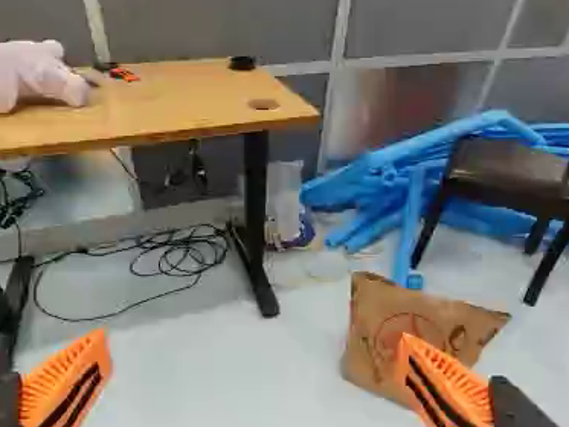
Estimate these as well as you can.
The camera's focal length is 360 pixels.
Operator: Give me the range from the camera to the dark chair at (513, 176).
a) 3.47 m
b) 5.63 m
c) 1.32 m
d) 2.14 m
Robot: c
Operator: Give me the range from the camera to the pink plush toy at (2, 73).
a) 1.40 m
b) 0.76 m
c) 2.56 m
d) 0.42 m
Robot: b
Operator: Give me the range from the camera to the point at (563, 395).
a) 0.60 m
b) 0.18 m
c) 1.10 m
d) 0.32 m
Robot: c
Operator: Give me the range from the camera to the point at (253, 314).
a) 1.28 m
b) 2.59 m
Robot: a
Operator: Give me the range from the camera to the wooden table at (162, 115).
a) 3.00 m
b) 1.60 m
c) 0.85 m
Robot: c
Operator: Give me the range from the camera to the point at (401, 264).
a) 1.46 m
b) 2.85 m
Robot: a
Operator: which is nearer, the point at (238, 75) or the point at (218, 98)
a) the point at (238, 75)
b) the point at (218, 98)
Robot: b
